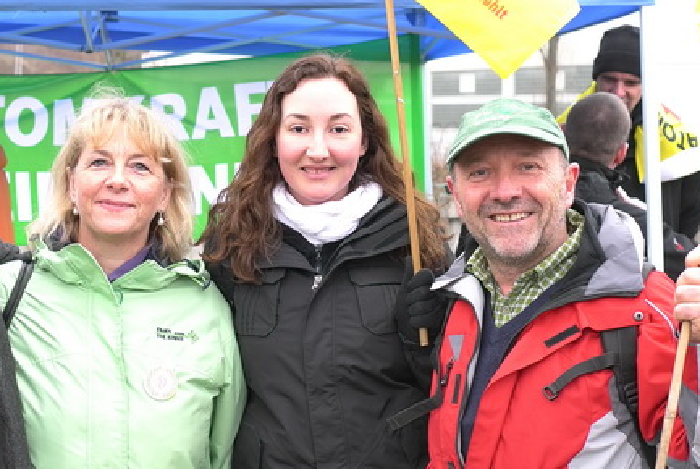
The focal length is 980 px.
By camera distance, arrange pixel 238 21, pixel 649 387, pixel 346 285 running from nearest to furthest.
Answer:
pixel 649 387
pixel 346 285
pixel 238 21

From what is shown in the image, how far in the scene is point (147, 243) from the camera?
2.38 meters

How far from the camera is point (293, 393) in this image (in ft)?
7.55

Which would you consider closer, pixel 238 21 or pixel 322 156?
pixel 322 156

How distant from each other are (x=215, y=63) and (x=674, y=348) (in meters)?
3.29

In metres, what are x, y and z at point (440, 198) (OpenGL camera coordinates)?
(1.35, 0.55, -15.12)

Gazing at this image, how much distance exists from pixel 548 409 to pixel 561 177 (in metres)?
0.50

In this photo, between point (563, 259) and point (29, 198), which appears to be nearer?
point (563, 259)

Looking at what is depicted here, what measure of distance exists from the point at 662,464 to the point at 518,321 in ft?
1.29

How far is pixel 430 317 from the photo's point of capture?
225cm

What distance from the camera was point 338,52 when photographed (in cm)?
482

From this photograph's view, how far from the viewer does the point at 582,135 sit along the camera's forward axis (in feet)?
12.6

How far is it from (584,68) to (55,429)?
22.3 meters

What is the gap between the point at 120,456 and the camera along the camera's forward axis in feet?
6.69

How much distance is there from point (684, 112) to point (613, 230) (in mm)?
4541

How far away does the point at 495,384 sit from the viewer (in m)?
2.05

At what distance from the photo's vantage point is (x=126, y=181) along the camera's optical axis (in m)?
2.23

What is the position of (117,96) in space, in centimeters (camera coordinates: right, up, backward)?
(-59, 35, -246)

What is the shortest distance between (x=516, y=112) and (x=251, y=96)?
2824mm

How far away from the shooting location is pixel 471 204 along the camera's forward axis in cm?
217

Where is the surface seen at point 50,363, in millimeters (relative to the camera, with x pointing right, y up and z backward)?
(-650, -280, -2080)

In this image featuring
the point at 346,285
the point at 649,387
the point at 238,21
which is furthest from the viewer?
the point at 238,21
